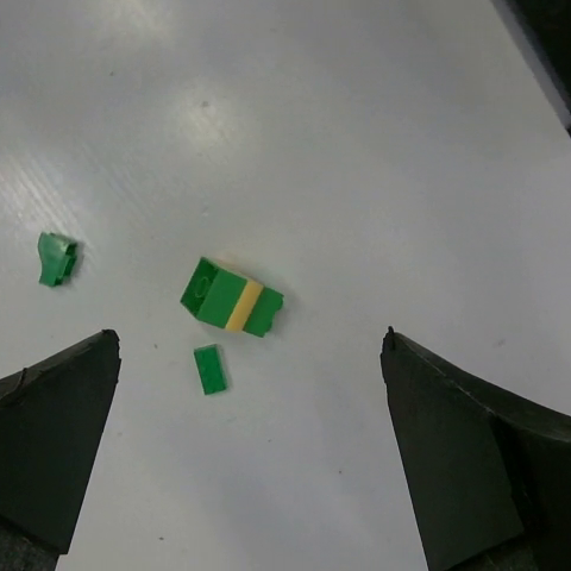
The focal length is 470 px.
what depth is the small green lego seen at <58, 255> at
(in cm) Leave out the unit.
30.4

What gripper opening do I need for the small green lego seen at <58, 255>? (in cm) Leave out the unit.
2.2

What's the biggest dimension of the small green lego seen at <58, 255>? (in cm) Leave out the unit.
3.3

